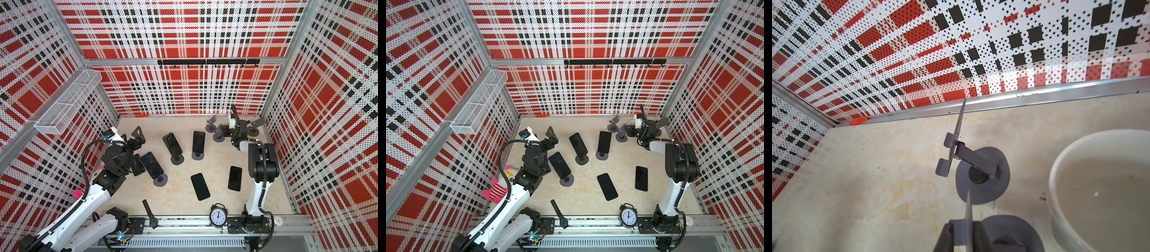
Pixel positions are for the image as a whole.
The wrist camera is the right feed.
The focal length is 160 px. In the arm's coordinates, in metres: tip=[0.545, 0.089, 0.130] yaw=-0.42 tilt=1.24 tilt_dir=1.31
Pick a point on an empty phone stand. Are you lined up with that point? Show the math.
Empty phone stand: at (1024, 232)
Where the gripper would land if lowered vertically: (960, 235)
Offset right in the picture ~ 0.024 m
Offset up in the picture ~ 0.024 m
Picture right, in the arm's axes = (cos(yaw), sin(yaw)) = (cos(-0.42), sin(-0.42)) = (0.913, -0.408)
Picture up, in the arm's axes = (-sin(yaw), cos(yaw)) = (0.408, 0.913)
Move = offset right * picture right + offset up * picture up = 0.024 * (0.913, -0.408) + 0.024 * (0.408, 0.913) = (0.032, 0.012) m
Goal = tip + move = (0.545, 0.089) + (0.032, 0.012) = (0.577, 0.101) m
Distance to move = sqrt(0.032**2 + 0.012**2) = 0.034 m
Lined up (within 0.02 m)? 0.034 >= 0.02, so no
